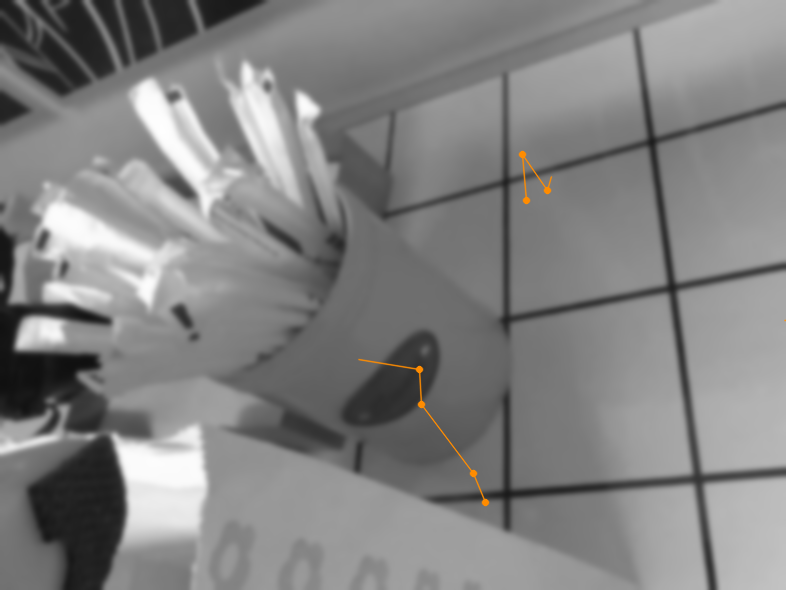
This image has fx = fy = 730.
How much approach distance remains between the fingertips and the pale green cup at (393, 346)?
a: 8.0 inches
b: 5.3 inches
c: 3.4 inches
a
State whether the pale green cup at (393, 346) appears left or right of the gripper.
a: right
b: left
b
